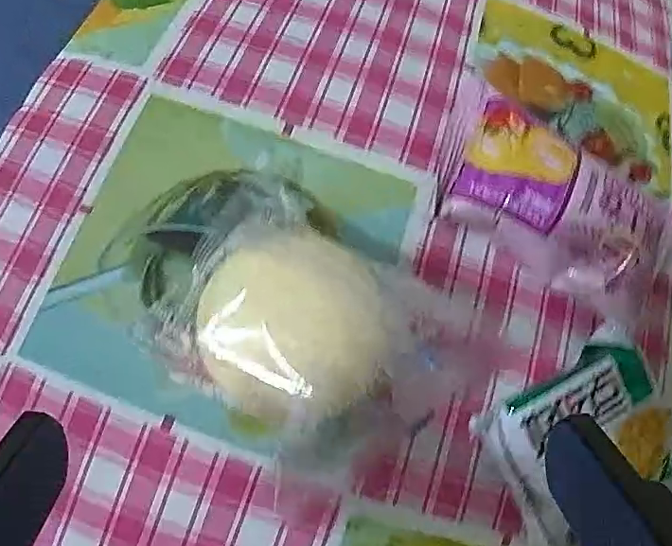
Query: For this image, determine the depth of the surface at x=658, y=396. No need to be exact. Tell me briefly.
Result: Estimated at 0.18m.
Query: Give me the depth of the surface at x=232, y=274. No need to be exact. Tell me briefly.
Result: It's about 0.16m away.
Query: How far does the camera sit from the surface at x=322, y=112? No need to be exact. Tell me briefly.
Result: 0.23m, roughly.
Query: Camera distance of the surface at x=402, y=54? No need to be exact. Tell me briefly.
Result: Estimated at 0.24m.
